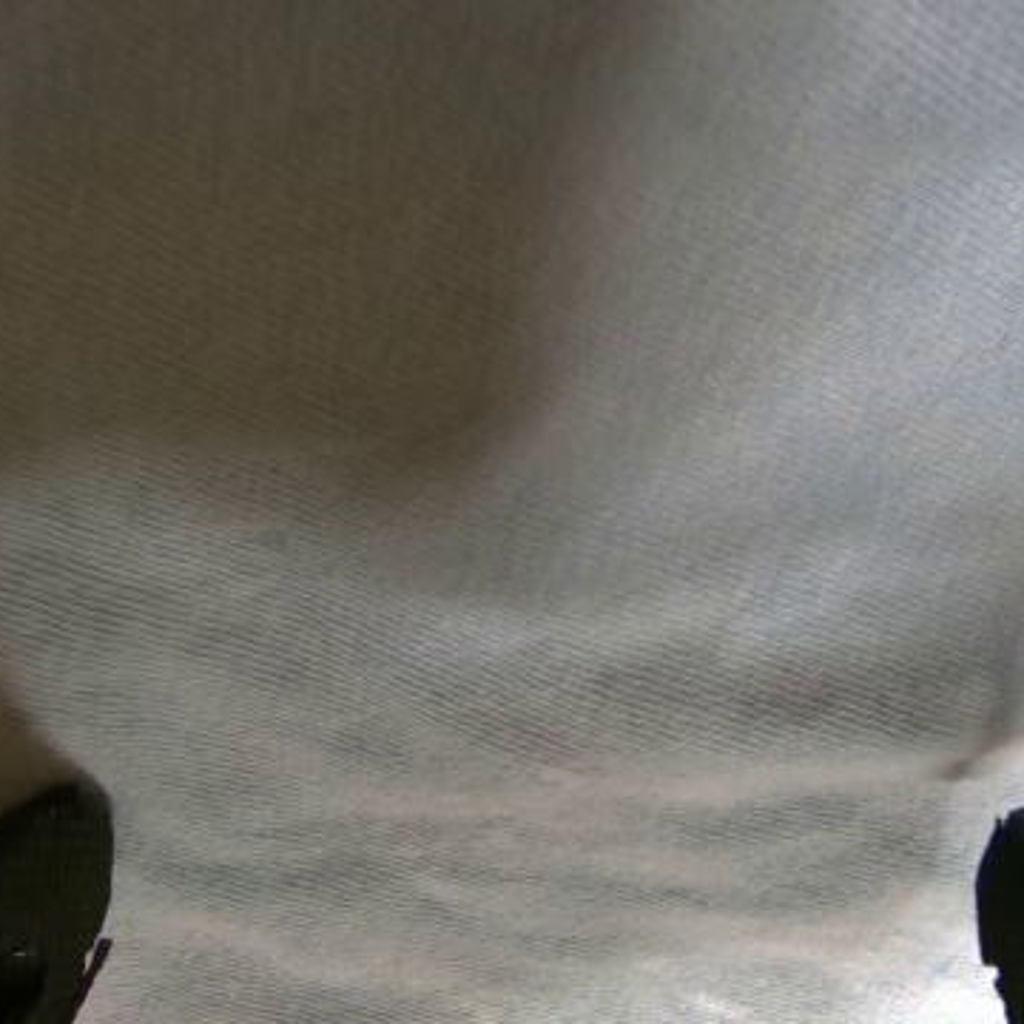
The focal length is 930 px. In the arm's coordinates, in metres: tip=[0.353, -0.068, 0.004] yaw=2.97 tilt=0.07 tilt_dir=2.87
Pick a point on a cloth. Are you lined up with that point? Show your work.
Cloth: at (610, 450)
Spot straight below the gripper: (538, 792)
Offset right in the image ≈ 0.006 m
Offset up in the image ≈ 0.041 m
Image right, in the arm's axes = (cos(yaw), sin(yaw)) = (cos(2.97), sin(2.97)) = (-0.985, 0.171)
Image up, in the arm's axes = (-sin(yaw), cos(yaw)) = (-0.171, -0.985)
Move = offset right × image right + offset up × image up = 0.006 × (-0.985, 0.171) + 0.041 × (-0.171, -0.985) = (-0.013, -0.039) m
Target = tip + move = (0.353, -0.068) + (-0.013, -0.039) = (0.340, -0.107) m
Distance to move = √((-0.013)² + (-0.039)²) = 0.041 m
Lined up (within 0.02 m)? 0.041 ≥ 0.02, so no
